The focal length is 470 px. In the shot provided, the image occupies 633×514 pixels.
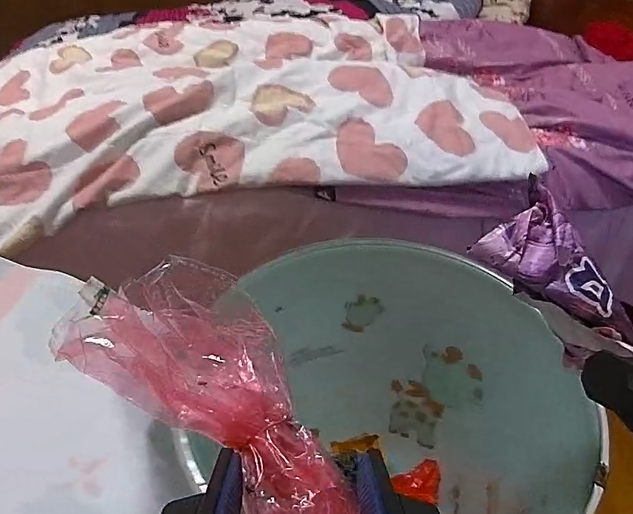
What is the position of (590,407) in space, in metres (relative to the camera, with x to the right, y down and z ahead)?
(0.142, 0.070, 0.201)

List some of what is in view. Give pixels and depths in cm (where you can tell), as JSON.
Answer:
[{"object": "orange scrap", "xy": [419, 479], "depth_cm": 34.6}, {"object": "white printed cloth", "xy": [34, 343], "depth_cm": 19.8}, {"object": "crumpled pink clear plastic wrapper", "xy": [223, 373]}, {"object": "heart quilt", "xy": [223, 109], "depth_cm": 71.1}, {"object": "pale green basin", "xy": [525, 336], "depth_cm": 26.4}]

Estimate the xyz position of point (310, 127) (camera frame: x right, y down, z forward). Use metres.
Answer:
(-0.008, -0.205, 0.714)

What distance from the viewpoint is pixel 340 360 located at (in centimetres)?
34.2

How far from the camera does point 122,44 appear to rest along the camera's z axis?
3.173ft

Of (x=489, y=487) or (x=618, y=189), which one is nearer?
(x=489, y=487)

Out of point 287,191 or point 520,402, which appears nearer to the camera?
point 520,402

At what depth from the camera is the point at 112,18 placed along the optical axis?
5.162 feet

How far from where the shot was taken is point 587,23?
1.290m

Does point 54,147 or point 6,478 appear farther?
point 54,147

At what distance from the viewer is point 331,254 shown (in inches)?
11.52

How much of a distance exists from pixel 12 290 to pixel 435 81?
792 millimetres

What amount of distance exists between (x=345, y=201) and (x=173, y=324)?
59.3cm

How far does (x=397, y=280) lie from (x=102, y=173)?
522mm

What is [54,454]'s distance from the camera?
15.3cm

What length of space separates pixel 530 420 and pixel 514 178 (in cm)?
53.3

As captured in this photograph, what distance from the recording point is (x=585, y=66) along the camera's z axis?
0.999 meters

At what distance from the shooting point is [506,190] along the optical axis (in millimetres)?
722
